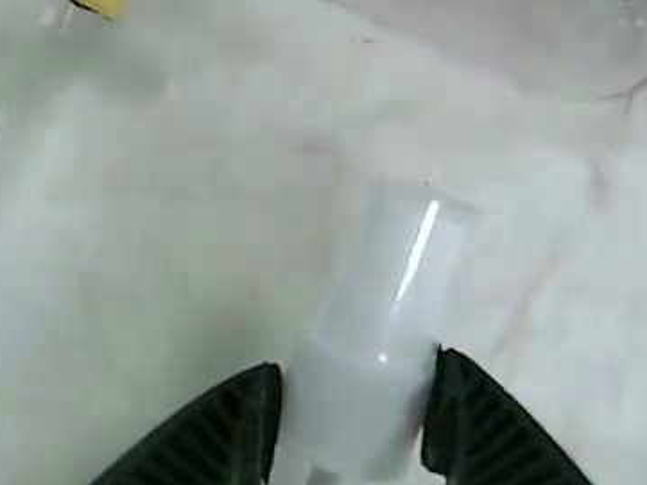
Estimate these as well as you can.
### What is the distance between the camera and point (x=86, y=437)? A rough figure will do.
~17 centimetres

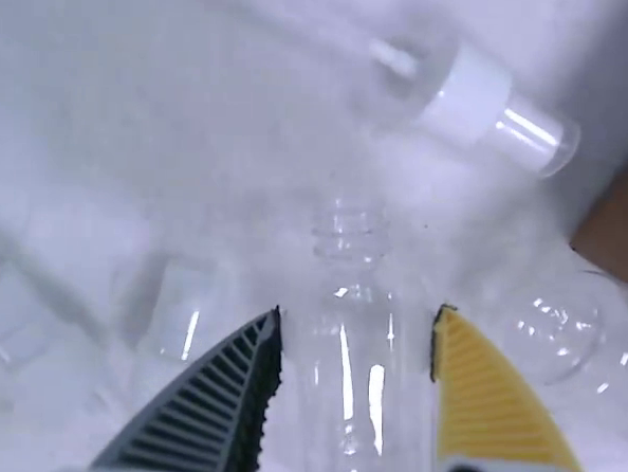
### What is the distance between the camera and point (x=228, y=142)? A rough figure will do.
~13 centimetres

